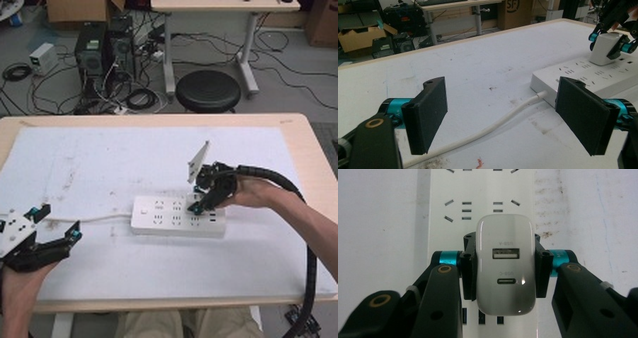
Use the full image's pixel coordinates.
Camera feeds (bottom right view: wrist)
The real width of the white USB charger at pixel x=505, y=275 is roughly 3.4 centimetres.
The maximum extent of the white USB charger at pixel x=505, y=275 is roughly 6.0 centimetres.
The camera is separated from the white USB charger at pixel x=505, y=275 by 8.9 centimetres.
